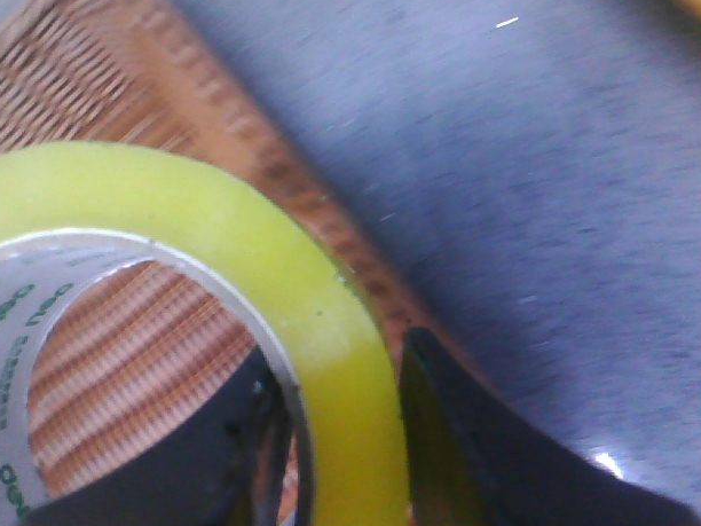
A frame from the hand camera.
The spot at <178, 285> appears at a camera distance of 0.287 m.
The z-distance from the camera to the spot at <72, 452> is 0.287 m.
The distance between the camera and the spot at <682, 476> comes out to 0.233 m.
